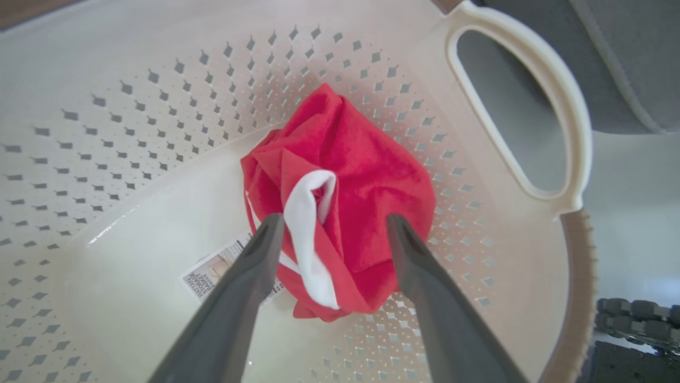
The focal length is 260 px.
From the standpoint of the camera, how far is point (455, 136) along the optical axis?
0.150 m

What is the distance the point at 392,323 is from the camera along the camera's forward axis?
0.624 ft

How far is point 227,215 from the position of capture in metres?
0.211

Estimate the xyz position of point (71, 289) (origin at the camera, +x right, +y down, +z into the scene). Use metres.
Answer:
(-0.183, 0.070, 0.166)

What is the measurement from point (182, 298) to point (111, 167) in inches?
4.24

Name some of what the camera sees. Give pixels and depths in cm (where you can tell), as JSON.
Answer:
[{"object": "white handle", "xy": [563, 106], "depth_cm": 9.7}, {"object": "clothing", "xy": [372, 175]}, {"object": "basket wall", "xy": [159, 106], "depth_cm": 13.2}, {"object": "paper label", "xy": [212, 271], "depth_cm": 20.2}]

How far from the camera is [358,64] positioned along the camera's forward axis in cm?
15.6

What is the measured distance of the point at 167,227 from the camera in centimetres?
19.3

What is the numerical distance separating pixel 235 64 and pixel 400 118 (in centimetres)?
10.1

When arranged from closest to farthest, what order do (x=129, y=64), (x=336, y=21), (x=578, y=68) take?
(x=129, y=64) → (x=336, y=21) → (x=578, y=68)

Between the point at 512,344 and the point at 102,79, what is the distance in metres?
0.225

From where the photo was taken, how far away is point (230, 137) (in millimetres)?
203

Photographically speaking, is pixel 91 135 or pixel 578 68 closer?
pixel 91 135

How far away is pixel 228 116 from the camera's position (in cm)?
17.8

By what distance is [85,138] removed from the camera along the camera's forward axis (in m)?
0.115

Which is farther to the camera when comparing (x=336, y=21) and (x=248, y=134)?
(x=248, y=134)

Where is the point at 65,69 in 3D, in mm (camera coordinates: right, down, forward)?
(-98, -41, 86)

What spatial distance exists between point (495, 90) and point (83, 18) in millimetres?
374
